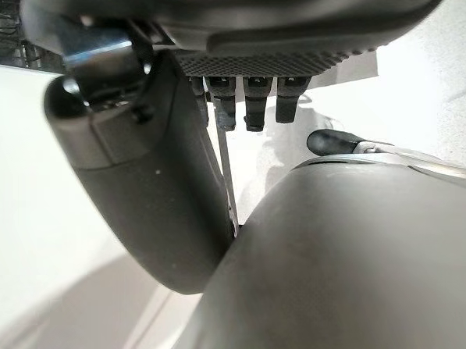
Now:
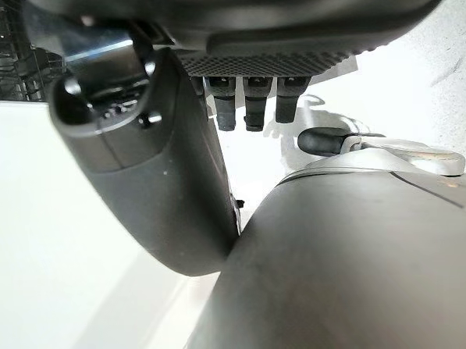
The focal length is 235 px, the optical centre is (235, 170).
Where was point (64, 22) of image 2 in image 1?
on the gripper
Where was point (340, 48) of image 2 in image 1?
on the gripper
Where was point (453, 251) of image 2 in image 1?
out of view
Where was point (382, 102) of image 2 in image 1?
[397, 112]
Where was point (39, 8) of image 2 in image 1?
on the gripper
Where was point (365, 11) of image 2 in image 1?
on the gripper
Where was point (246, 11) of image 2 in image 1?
on the gripper
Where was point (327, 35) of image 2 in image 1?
on the gripper
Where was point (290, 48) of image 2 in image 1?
on the gripper
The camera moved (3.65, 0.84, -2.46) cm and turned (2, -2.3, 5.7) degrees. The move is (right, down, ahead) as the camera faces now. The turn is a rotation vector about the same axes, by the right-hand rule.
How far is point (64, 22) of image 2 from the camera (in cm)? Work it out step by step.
Match in image 1: it moves with the camera, so can't triangulate
Estimated depth ≈ 4.4 cm
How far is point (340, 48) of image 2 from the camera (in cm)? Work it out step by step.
Match in image 1: it moves with the camera, so can't triangulate
Estimated depth ≈ 6.1 cm
